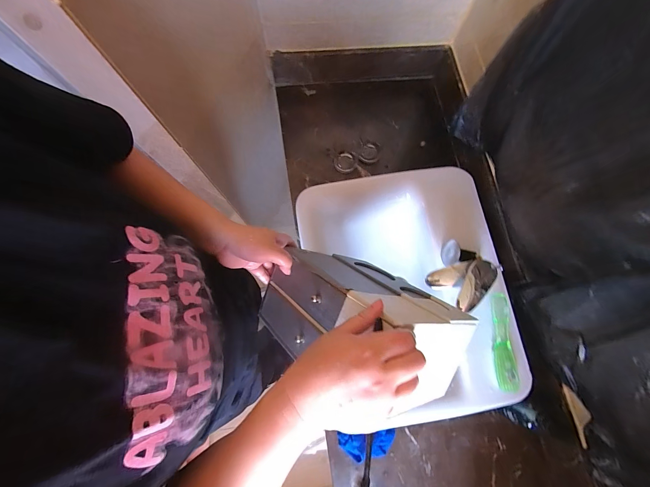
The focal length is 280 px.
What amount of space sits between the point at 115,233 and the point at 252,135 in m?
0.785

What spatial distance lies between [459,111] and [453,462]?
2.673 feet

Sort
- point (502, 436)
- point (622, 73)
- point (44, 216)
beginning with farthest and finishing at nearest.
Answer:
point (502, 436) > point (622, 73) > point (44, 216)

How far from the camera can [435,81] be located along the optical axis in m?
0.850

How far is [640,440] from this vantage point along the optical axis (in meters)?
0.401

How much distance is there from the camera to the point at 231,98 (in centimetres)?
70.7

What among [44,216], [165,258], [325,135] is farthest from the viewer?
[325,135]

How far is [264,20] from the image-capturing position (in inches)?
25.58

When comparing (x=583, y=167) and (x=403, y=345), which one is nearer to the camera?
(x=403, y=345)

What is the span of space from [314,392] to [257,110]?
831 millimetres

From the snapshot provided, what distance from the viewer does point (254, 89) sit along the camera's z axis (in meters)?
0.765

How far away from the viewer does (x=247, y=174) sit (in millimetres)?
1028

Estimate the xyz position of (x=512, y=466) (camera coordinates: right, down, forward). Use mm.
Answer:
(422, 504, 631)

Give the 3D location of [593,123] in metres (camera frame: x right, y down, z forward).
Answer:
(0.391, -0.175, 0.408)

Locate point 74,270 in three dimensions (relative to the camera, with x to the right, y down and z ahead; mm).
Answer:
(-164, 18, 184)

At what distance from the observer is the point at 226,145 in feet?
2.759

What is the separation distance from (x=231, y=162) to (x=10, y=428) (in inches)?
34.01

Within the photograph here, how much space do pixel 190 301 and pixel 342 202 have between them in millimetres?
503

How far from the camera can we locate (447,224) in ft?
2.319

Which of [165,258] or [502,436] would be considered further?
[502,436]

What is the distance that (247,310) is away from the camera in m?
0.485

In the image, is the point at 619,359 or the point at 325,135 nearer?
the point at 619,359

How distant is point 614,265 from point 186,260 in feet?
1.841
